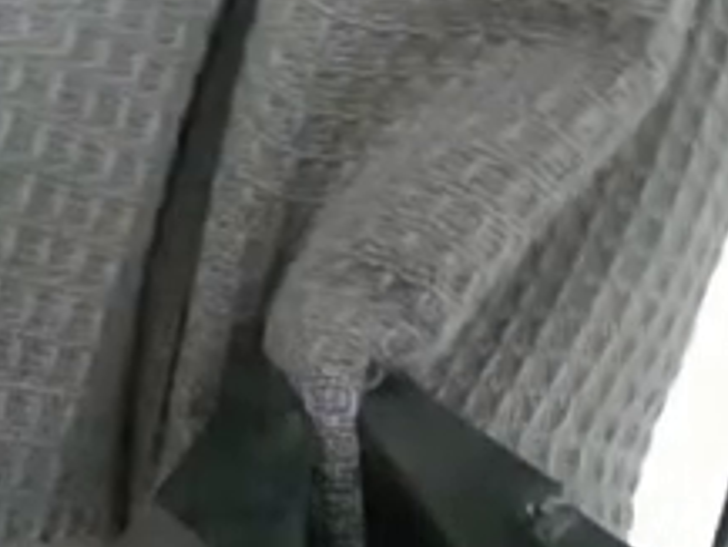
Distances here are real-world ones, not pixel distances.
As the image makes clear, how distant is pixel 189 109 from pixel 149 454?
0.124 feet

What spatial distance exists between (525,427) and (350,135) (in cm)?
3.3

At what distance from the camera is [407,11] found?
0.111 m

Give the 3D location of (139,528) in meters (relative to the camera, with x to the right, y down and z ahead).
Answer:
(-0.014, 0.016, 0.069)

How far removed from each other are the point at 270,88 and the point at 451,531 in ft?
0.184

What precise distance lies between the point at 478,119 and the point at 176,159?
34mm

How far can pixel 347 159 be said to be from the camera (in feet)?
0.357

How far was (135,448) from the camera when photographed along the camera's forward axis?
0.116 meters

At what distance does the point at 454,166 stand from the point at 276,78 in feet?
0.072

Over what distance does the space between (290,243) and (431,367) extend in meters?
0.019

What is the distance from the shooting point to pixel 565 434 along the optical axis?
106 mm

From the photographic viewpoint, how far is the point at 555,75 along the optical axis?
107mm

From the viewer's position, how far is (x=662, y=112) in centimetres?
11.3

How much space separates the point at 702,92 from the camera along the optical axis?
0.374ft

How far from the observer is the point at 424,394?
0.095m

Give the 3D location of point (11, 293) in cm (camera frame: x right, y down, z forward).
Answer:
(-3.6, 0.2, 10.6)

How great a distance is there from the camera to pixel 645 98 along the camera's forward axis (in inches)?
4.27

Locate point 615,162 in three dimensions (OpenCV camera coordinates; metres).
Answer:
(0.024, -0.011, 0.111)
